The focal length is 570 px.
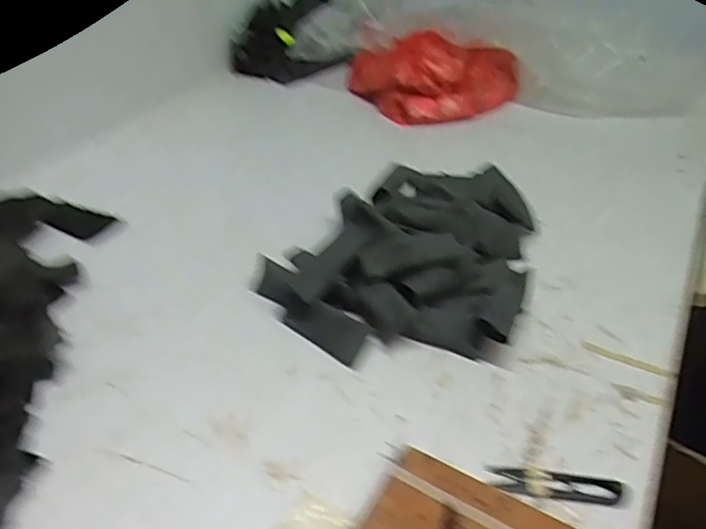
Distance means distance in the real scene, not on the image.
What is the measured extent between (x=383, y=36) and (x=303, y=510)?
859 mm

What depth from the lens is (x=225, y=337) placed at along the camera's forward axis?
1.883 ft

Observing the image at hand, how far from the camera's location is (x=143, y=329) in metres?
0.58

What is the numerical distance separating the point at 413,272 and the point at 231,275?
20.9 centimetres

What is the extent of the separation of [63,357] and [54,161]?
14.67 inches

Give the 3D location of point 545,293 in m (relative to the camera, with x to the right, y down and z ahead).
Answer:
(0.209, 0.032, 0.619)

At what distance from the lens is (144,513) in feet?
1.43

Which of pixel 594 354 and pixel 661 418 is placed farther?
pixel 594 354

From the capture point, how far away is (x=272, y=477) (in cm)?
45.8

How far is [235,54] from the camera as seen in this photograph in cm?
112.5

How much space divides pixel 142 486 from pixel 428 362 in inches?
10.72

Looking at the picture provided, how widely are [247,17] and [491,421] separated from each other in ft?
3.04

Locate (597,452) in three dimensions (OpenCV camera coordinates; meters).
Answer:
(0.204, 0.157, 0.475)

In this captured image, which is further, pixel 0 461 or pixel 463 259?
pixel 463 259

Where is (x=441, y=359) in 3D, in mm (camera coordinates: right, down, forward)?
(86, 93, 554)

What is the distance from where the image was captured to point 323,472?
1.503 ft

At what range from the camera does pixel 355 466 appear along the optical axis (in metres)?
0.46

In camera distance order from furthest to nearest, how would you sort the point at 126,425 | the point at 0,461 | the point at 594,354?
the point at 594,354
the point at 126,425
the point at 0,461

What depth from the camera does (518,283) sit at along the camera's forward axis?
23.38 inches

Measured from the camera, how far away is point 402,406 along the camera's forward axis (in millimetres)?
510

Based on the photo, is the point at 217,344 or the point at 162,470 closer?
the point at 162,470

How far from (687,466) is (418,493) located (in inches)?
21.38

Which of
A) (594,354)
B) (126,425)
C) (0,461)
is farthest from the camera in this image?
(594,354)
